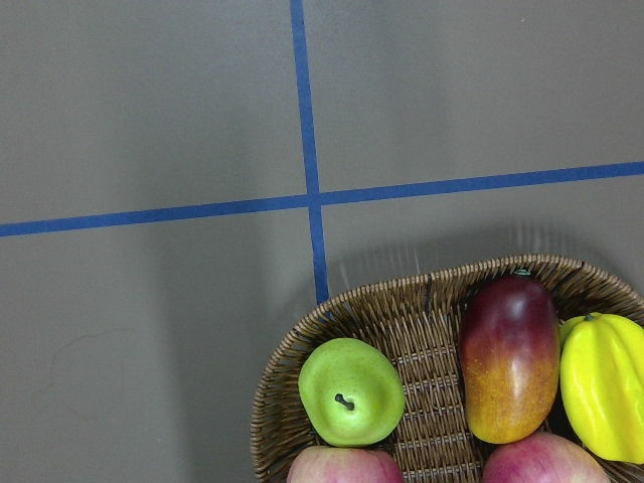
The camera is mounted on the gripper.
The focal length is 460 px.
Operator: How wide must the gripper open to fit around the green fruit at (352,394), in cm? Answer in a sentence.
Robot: The real-world width of the green fruit at (352,394) is close to 6.8 cm.
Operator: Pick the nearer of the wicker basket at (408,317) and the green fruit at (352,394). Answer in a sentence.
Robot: Depth-wise, of the wicker basket at (408,317) and the green fruit at (352,394), the nearer is the green fruit.
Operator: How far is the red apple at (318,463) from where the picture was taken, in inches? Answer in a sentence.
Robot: The depth of the red apple at (318,463) is 12.3 in.
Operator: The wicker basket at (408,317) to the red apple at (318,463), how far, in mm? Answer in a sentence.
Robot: The wicker basket at (408,317) and the red apple at (318,463) are 122 mm apart.
